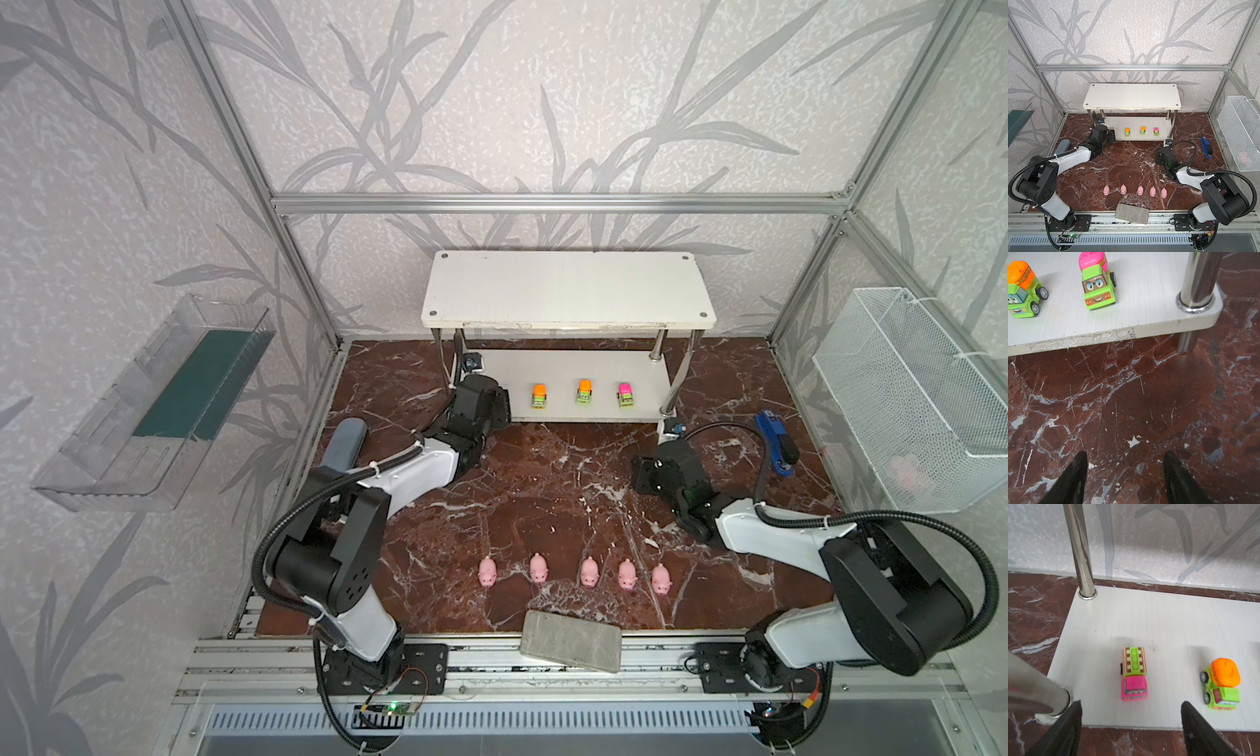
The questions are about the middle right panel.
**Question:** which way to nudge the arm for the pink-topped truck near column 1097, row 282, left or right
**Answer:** Left

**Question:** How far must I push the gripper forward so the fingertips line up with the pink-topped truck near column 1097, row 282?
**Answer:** Approx. 8.9 centimeters

